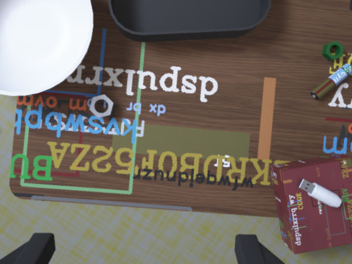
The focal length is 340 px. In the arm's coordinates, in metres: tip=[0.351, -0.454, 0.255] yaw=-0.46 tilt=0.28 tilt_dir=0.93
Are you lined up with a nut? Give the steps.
Nut: pixel (95, 103)
Going straight down, the gripper lands at: (151, 167)
Gap right in the image ≈ -0.051 m
Gap up in the image ≈ 0.061 m
Image right, in the arm's axes = (cos(yaw), sin(yaw)) = (cos(-0.46), sin(-0.46)) = (0.896, -0.444)
Image up, in the arm's axes = (-sin(yaw), cos(yaw)) = (0.444, 0.896)
Move = gap right * image right + gap up * image up = -0.051 * (0.896, -0.444) + 0.061 * (0.444, 0.896) = (-0.019, 0.077) m
Goal = tip + move = (0.351, -0.454) + (-0.019, 0.077) = (0.332, -0.377) m
Length of the move = sqrt((-0.019)^2 + 0.077^2) = 0.079 m
Lined up (within 0.02 m)? 0.079 >= 0.02, so no
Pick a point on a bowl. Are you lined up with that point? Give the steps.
Bowl: pixel (28, 25)
Going straight down, the gripper lands at: (151, 167)
Gap right in the image ≈ -0.114 m
Gap up in the image ≈ 0.130 m
Image right, in the arm's axes = (cos(yaw), sin(yaw)) = (cos(-0.46), sin(-0.46)) = (0.896, -0.444)
Image up, in the arm's axes = (-sin(yaw), cos(yaw)) = (0.444, 0.896)
Move = gap right * image right + gap up * image up = -0.114 * (0.896, -0.444) + 0.130 * (0.444, 0.896) = (-0.044, 0.167) m
Goal = tip + move = (0.351, -0.454) + (-0.044, 0.167) = (0.307, -0.287) m
Length of the move = sqrt((-0.044)^2 + 0.167^2) = 0.173 m
Lined up (within 0.02 m)? 0.173 >= 0.02, so no
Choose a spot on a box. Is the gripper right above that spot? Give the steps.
Box: pixel (314, 215)
Going straight down, the gripper lands at: (151, 167)
Gap right in the image ≈ 0.142 m
Gap up in the image ≈ -0.036 m
Image right, in the arm's axes = (cos(yaw), sin(yaw)) = (cos(-0.46), sin(-0.46)) = (0.896, -0.444)
Image up, in the arm's axes = (-sin(yaw), cos(yaw)) = (0.444, 0.896)
Move = gap right * image right + gap up * image up = 0.142 * (0.896, -0.444) + (-0.036) * (0.444, 0.896) = (0.111, -0.095) m
Goal = tip + move = (0.351, -0.454) + (0.111, -0.095) = (0.462, -0.549) m
Length of the move = sqrt(0.111^2 + (-0.095)^2) = 0.146 m
Lined up (within 0.02 m)? 0.146 >= 0.02, so no
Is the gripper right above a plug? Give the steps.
Plug: pixel (320, 193)
Going straight down, the gripper lands at: (151, 167)
Gap right in the image ≈ 0.142 m
Gap up in the image ≈ -0.013 m
Image right, in the arm's axes = (cos(yaw), sin(yaw)) = (cos(-0.46), sin(-0.46)) = (0.896, -0.444)
Image up, in the arm's axes = (-sin(yaw), cos(yaw)) = (0.444, 0.896)
Move = gap right * image right + gap up * image up = 0.142 * (0.896, -0.444) + (-0.013) * (0.444, 0.896) = (0.121, -0.075) m
Goal = tip + move = (0.351, -0.454) + (0.121, -0.075) = (0.472, -0.529) m
Length of the move = sqrt(0.121^2 + (-0.075)^2) = 0.142 m
Lined up (within 0.02 m)? 0.142 >= 0.02, so no
